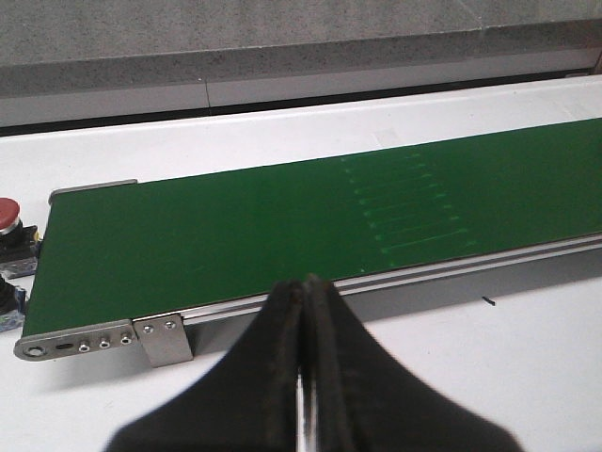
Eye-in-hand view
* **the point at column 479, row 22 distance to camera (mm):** 620
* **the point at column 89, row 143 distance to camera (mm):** 592
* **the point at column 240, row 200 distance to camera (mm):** 425
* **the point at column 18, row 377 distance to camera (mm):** 377
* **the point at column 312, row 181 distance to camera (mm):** 443
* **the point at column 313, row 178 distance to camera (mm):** 445
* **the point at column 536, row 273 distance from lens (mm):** 452
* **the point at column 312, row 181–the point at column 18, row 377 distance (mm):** 298
